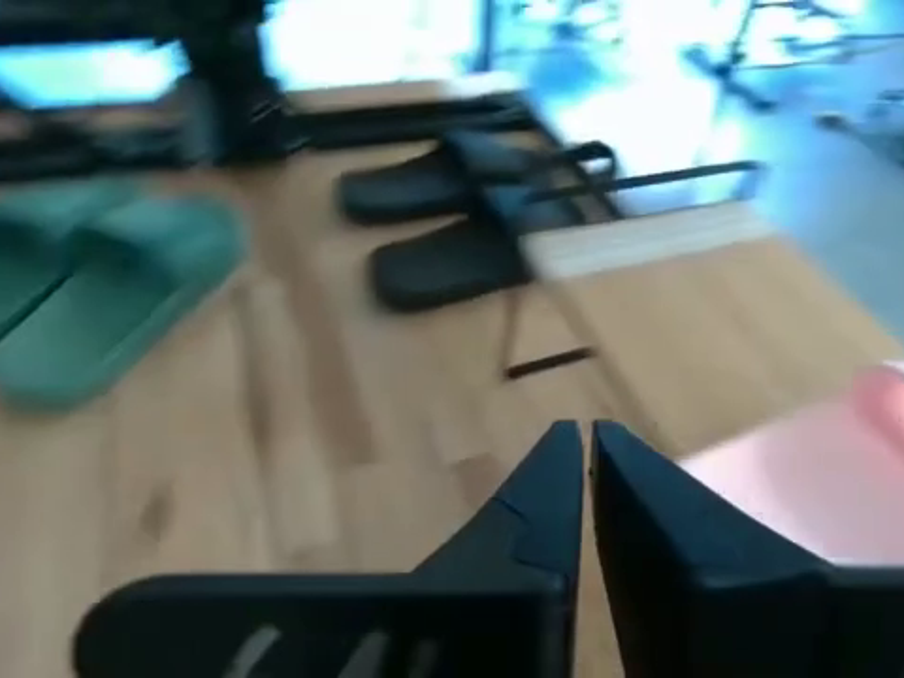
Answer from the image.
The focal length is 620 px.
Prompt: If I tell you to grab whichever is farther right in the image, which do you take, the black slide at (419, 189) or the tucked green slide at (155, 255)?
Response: The black slide

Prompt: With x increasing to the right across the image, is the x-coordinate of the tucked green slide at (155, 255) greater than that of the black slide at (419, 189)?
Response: No

